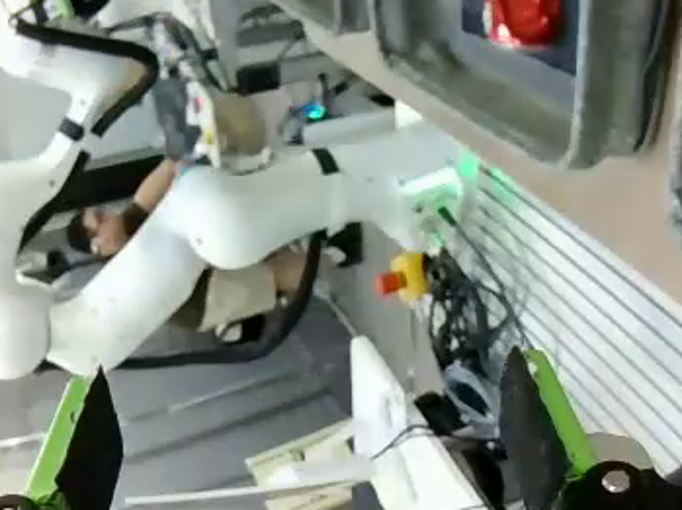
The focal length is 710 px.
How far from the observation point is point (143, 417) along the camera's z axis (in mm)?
3969

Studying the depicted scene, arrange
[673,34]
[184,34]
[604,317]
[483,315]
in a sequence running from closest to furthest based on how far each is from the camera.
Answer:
[673,34] → [604,317] → [483,315] → [184,34]

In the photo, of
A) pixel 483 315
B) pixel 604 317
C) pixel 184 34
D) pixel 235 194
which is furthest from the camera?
pixel 184 34

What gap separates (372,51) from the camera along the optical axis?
848mm

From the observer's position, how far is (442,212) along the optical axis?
0.996 metres

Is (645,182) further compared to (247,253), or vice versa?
(247,253)

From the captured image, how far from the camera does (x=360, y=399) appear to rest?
1356 millimetres

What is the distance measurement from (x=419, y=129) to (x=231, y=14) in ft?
4.650

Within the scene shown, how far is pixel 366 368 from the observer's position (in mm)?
1296

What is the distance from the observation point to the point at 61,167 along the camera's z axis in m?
0.891

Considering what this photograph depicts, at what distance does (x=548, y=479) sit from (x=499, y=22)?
17.18 inches

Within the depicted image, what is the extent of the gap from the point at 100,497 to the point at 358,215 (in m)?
0.879

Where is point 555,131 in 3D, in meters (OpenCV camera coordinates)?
(0.155, -0.086, 0.494)

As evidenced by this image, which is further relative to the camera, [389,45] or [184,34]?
[184,34]

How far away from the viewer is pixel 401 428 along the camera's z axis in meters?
1.182

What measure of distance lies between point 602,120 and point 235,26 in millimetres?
2009

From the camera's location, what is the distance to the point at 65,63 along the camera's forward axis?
32.23 inches

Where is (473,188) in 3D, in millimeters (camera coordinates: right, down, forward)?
(183, -89, 972)

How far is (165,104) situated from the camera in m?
2.772

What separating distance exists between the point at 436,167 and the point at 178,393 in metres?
3.503

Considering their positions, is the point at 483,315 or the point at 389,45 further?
the point at 483,315

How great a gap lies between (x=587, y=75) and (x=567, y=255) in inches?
18.16

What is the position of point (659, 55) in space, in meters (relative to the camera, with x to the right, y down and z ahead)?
(0.202, -0.120, 0.408)
